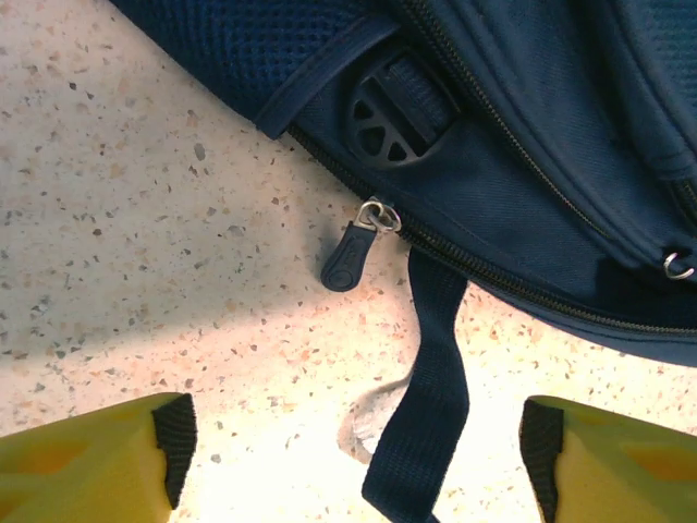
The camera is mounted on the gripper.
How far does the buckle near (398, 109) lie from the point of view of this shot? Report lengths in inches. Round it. 5in
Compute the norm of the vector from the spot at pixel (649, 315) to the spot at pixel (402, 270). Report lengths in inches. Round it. 3in
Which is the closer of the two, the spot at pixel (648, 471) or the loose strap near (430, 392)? the spot at pixel (648, 471)
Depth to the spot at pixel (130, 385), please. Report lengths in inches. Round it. 5in
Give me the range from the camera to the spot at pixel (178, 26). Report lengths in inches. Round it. 5in
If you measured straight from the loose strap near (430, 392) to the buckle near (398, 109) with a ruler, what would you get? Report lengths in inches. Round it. 4in
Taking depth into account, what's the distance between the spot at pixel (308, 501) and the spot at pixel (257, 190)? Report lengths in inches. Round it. 5in
